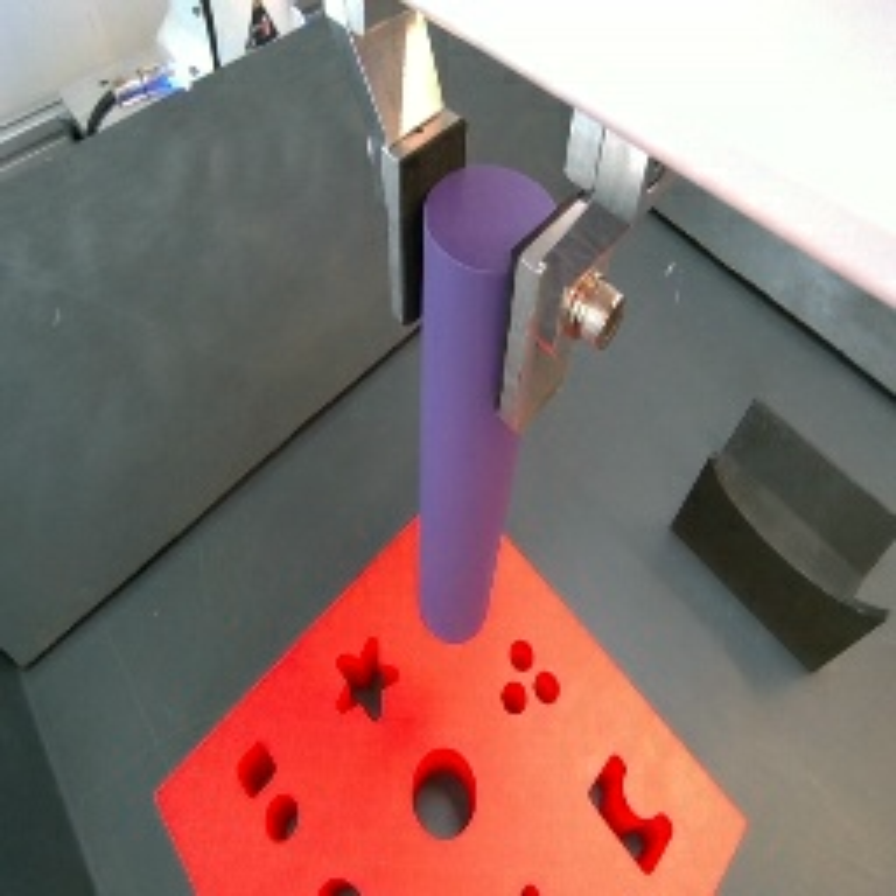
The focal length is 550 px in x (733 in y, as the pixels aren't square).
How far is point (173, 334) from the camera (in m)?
0.393
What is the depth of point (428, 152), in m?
0.139
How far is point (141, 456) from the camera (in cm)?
39.1
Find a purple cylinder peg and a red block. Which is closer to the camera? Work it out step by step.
Purple cylinder peg: pixel (467, 407), depth ≈ 15.7 cm
Red block: pixel (439, 757), depth ≈ 31.5 cm
Depths: 15.7 < 31.5
Closer: purple cylinder peg
